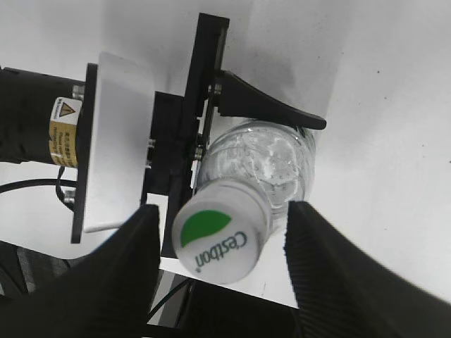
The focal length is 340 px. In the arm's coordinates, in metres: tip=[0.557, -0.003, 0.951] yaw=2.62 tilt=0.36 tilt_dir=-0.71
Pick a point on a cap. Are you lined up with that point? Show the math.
Cap: pixel (219, 236)
Spot straight below the gripper: (225, 226)
Gap right in the image ≈ -0.002 m
Gap up in the image ≈ -0.004 m
Image right, in the arm's axes = (cos(yaw), sin(yaw)) = (cos(2.62), sin(2.62)) = (-0.867, 0.498)
Image up, in the arm's axes = (-sin(yaw), cos(yaw)) = (-0.498, -0.867)
Move = gap right * image right + gap up * image up = -0.002 * (-0.867, 0.498) + (-0.004) * (-0.498, -0.867) = (0.004, 0.002) m
Goal = tip + move = (0.557, -0.003) + (0.004, 0.002) = (0.561, -0.001) m
Length of the move = sqrt(0.004^2 + 0.002^2) = 0.004 m
Lined up (within 0.02 m)? 0.004 < 0.02, so yes
